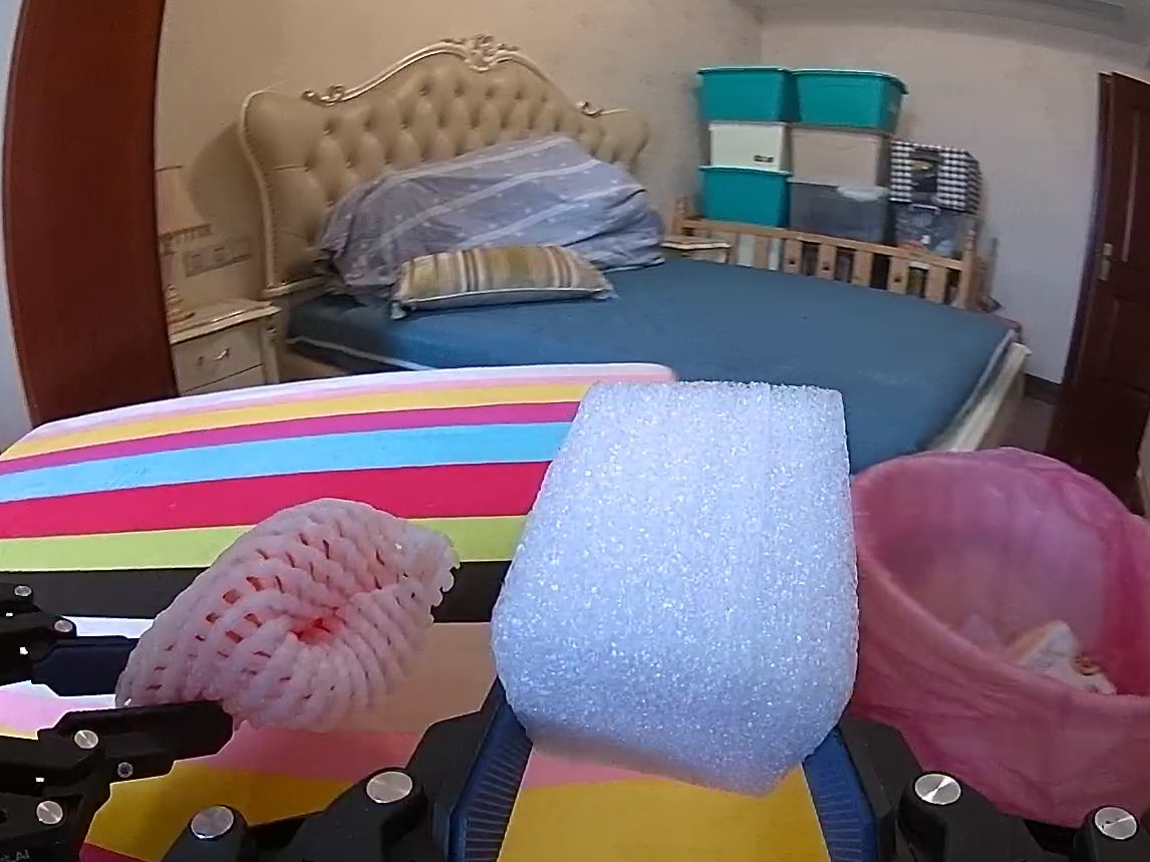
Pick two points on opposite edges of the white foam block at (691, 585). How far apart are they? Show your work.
Actual span ≈ 5.2 cm
Edge pixels: (506, 578), (856, 593)
Apparent span = √((856 - 506)² + (593 - 578)²) = 350 px
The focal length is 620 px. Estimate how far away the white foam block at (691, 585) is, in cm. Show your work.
Depth = focal length × actual span / apparent span = 620 × 5.2 / 350 = 9.2 cm
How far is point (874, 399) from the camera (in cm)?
94.6
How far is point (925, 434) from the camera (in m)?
0.918
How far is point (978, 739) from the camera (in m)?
0.215
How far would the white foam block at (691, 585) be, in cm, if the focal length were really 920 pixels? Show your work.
Depth = focal length × actual span / apparent span = 920 × 5.2 / 350 = 13.7 cm
